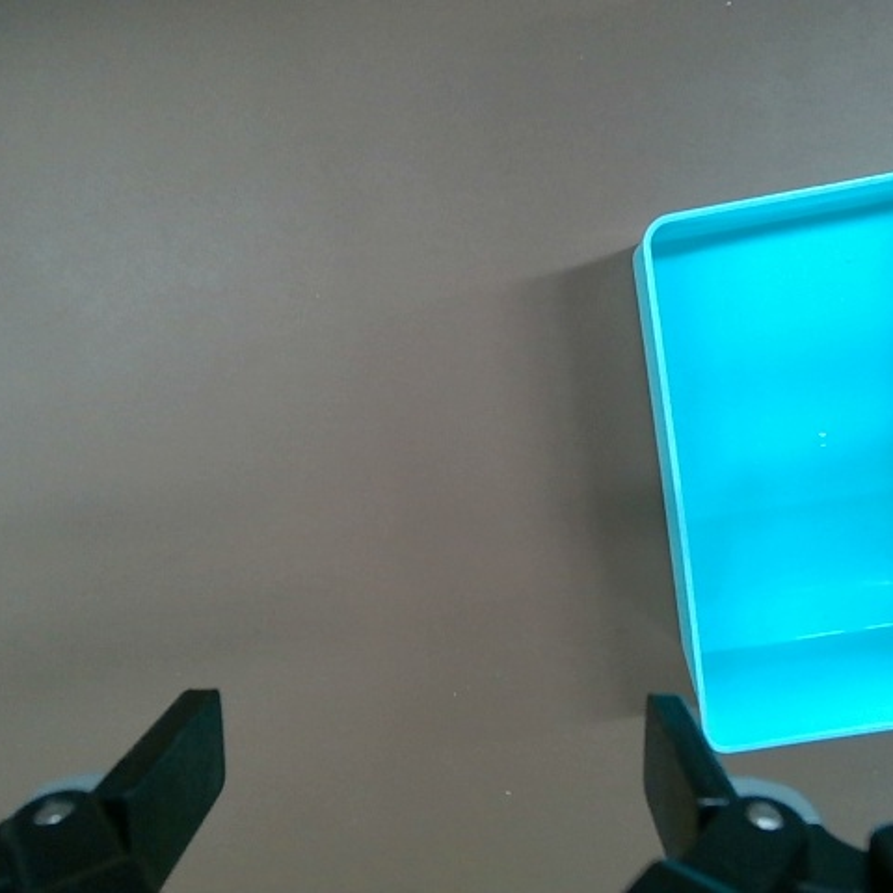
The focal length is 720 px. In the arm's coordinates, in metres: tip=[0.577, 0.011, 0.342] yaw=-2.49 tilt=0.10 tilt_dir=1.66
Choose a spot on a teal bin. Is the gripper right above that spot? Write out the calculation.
Teal bin: pixel (862, 343)
Where the gripper would land: (494, 434)
Gap right in the picture ≈ 0.247 m
Gap up in the picture ≈ 0.060 m
Picture right, in the arm's axes = (cos(yaw), sin(yaw)) = (cos(-2.49), sin(-2.49)) = (-0.795, -0.606)
Picture up, in the arm's axes = (-sin(yaw), cos(yaw)) = (0.606, -0.795)
Move = gap right * picture right + gap up * picture up = 0.247 * (-0.795, -0.606) + 0.060 * (0.606, -0.795) = (-0.160, -0.197) m
New position = tip + move = (0.577, 0.011) + (-0.160, -0.197) = (0.417, -0.186) m
Length of the move = sqrt((-0.160)^2 + (-0.197)^2) = 0.254 m
Lined up (within 0.02 m)? 0.254 >= 0.02, so no
